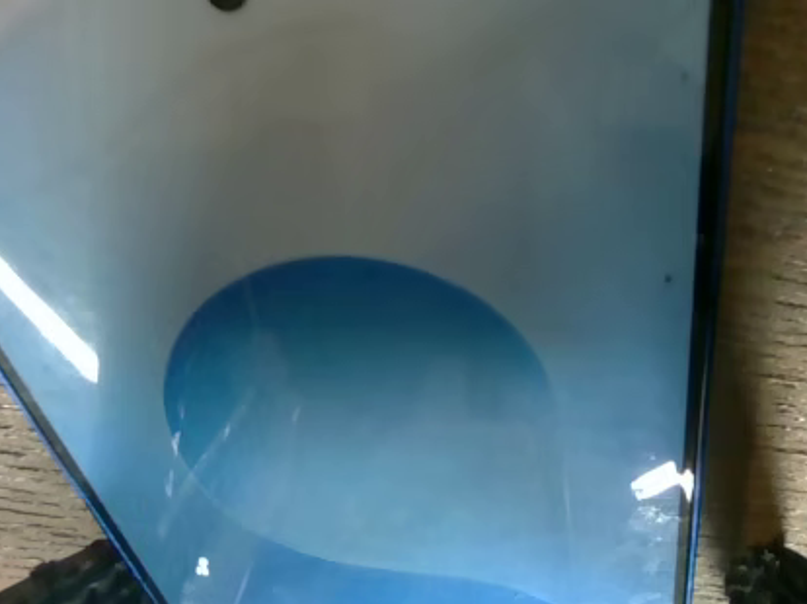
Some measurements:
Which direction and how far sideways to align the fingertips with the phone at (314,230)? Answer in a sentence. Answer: I need to move sideways to line up with the phone, and the move is 1.4 cm to the left.
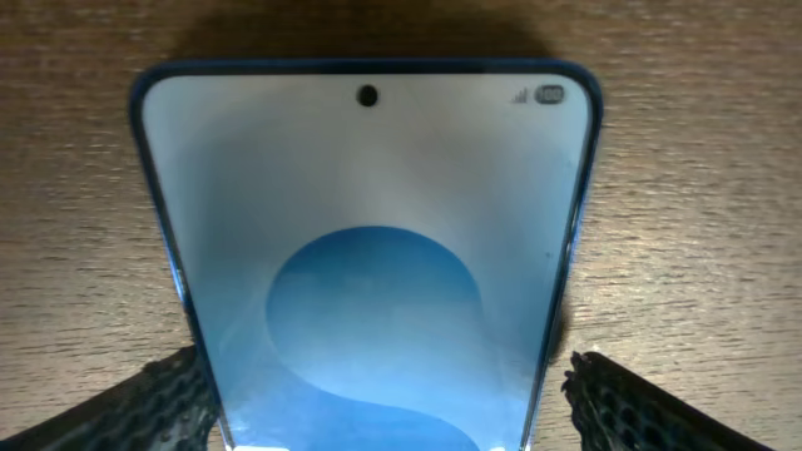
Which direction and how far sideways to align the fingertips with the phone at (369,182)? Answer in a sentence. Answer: I need to move sideways to line up with the phone, and the move is 0.4 cm to the left.
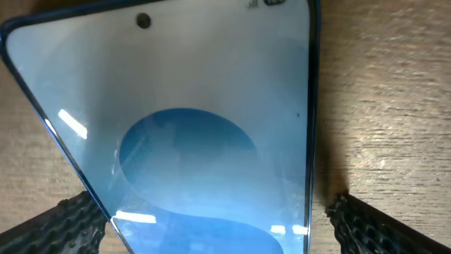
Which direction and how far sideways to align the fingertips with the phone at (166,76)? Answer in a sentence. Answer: I need to move sideways to line up with the phone, and the move is 1.5 cm to the left.
